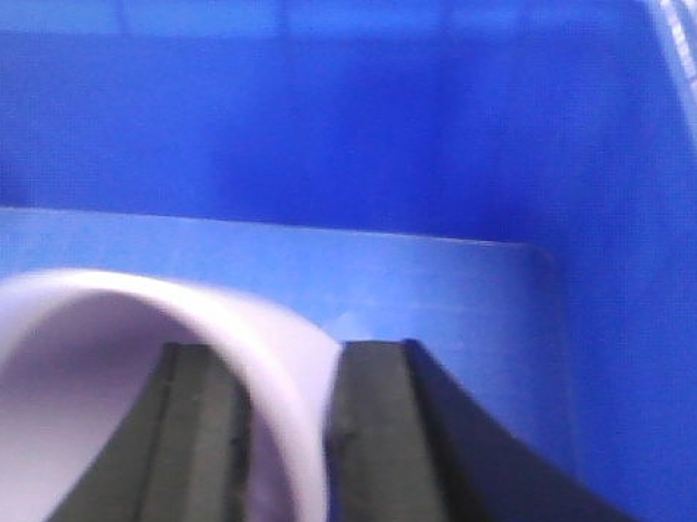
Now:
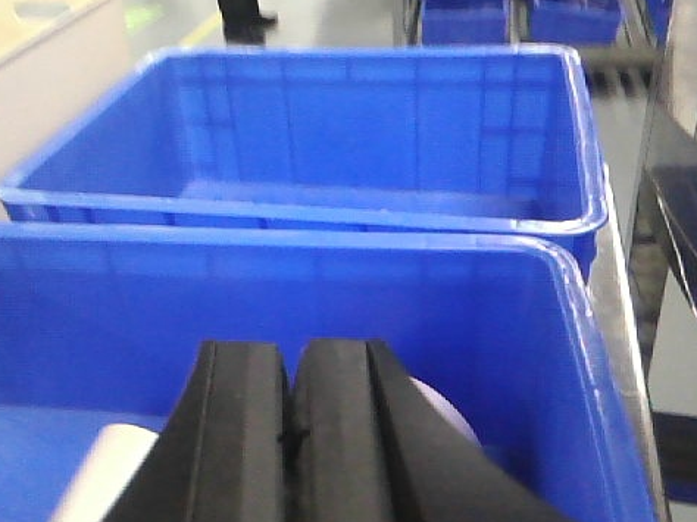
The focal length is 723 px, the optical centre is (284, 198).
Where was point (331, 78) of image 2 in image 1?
out of view
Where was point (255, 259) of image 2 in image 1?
[188, 5]
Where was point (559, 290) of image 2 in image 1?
[666, 44]
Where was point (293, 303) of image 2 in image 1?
[249, 71]
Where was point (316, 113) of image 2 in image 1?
out of view
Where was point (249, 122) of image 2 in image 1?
out of view
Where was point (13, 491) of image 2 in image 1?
out of view
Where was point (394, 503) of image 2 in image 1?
on the gripper
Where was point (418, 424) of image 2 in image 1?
on the gripper
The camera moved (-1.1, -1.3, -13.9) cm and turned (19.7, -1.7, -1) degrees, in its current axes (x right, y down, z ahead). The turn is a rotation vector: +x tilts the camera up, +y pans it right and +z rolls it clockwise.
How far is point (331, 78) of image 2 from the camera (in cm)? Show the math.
In image 1: out of view, so can't triangulate
Estimated depth ≈ 71.7 cm
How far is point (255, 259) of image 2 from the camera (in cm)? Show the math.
In image 1: (188, 5)
Lens distortion: small
Corrected for the turn = (188, 5) rotated by (-19.7, 1.7, 1) degrees = (214, 257)
Shift in x = 214 - 255 = -41 px
Pixels from centre = 214 - 284 = -70 px
Depth = (focal length × move right - pixels from centre × move ahead) / shift = (723 × (-1.1) - (-70) × (-13.9)) / (-41) = (-795.3 - 973) / (-41) = -1768.3 / (-41) = 43.1 cm
